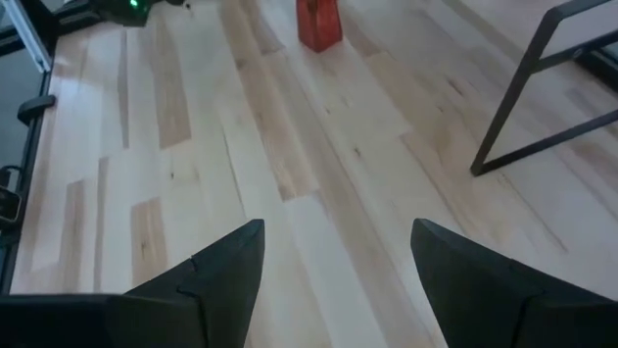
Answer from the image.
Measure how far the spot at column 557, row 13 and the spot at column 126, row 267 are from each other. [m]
0.427 m
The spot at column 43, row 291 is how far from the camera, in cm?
34.2 cm
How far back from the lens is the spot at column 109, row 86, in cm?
52.6 cm
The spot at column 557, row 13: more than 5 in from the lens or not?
yep
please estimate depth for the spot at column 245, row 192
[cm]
37.0 cm
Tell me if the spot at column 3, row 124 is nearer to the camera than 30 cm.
nope
